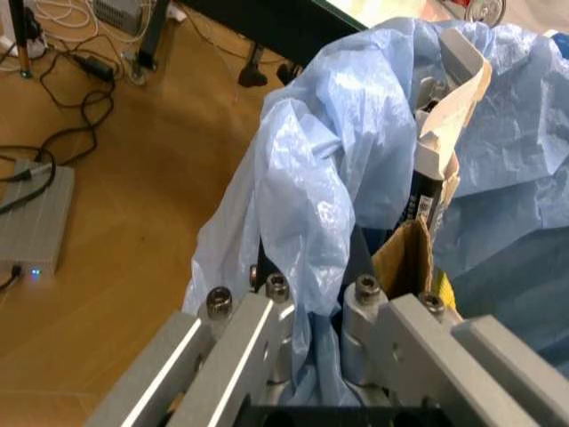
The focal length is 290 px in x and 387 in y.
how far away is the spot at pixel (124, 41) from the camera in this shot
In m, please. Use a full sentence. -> Seen from the camera, the spot at pixel (124, 41) lies at a depth of 1.286 meters.
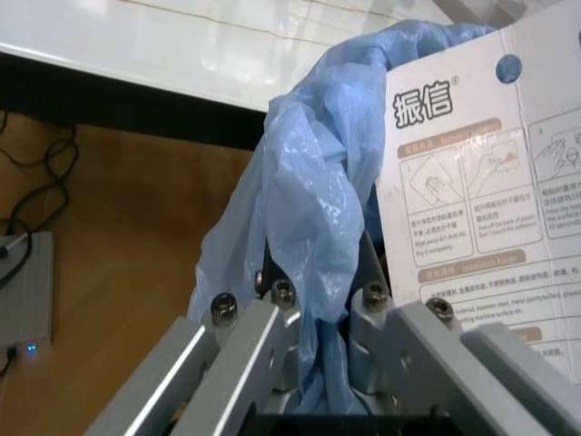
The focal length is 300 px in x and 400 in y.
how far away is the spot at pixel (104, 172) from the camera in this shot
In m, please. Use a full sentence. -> Seen from the camera, the spot at pixel (104, 172) lies at a depth of 1.063 meters.
